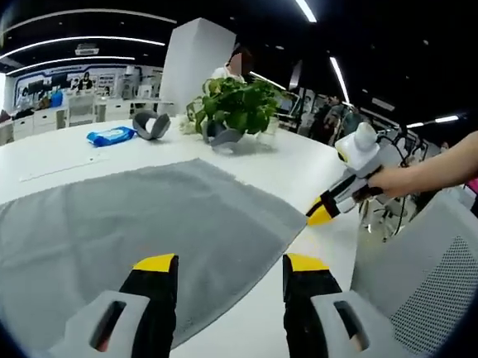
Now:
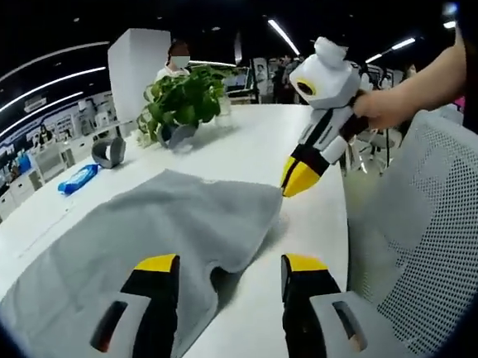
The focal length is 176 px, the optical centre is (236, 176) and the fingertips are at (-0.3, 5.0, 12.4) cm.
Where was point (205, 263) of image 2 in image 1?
[225, 258]
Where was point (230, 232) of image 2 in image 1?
[253, 238]
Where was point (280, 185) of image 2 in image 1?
[305, 213]
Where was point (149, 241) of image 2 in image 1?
[173, 220]
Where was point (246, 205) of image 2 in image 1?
[272, 217]
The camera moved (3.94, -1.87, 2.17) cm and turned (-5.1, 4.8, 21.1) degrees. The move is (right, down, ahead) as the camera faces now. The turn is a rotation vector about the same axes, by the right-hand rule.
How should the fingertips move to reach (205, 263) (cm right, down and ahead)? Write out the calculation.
In image 1: (225, 258)
Lens distortion: too large to triangulate
Depth ≈ 18.8 cm
Right of the camera ≈ -3.7 cm
Down from the camera ≈ 10.3 cm
From the fingertips = (right, down, depth) - fingertips = (-3.7, 10.3, 18.8) - (-0.3, 5.0, 12.4) = (-3.4, 5.3, 6.4) cm
Would the fingertips close on that exact spot? no
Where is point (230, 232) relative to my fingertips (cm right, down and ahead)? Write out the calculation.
In image 1: (253, 238)
Lens distortion: too large to triangulate
Depth ≈ 23.1 cm
Right of the camera ≈ -0.9 cm
Down from the camera ≈ 7.7 cm
From the fingertips = (right, down, depth) - fingertips = (-0.9, 7.7, 23.1) - (-0.3, 5.0, 12.4) = (-0.6, 2.7, 10.7) cm
Would the fingertips close on that exact spot? no
